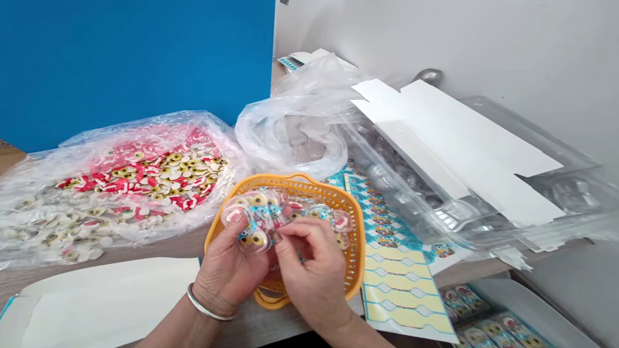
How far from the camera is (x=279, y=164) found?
1.534 ft

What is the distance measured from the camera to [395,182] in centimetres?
48.0

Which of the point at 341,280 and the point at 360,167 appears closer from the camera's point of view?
the point at 341,280

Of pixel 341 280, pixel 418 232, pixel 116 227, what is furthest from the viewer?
pixel 418 232

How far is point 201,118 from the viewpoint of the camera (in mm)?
418

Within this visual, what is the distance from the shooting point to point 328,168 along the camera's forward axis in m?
0.524

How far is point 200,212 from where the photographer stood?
15.63 inches

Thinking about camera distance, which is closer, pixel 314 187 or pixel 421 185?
pixel 314 187

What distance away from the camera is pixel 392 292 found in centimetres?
42.8

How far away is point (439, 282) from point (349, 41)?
1077mm

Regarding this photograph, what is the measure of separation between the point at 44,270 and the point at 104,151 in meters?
0.306

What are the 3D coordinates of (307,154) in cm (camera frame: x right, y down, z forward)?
(-0.7, -7.3, 59.9)

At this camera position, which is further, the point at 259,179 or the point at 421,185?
the point at 421,185

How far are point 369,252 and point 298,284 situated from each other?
0.244 m

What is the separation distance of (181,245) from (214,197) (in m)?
0.130

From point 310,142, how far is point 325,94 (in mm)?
174

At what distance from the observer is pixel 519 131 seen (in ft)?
1.640

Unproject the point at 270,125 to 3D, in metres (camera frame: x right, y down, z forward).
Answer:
(-0.091, -0.153, 0.487)

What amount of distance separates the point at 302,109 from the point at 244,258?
1.383ft

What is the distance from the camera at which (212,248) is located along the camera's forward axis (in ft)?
0.836

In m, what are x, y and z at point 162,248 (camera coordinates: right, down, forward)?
(-0.278, 0.189, 0.390)

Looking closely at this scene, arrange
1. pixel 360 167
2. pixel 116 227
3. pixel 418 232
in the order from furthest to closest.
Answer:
pixel 360 167 → pixel 418 232 → pixel 116 227

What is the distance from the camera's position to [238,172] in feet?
1.478
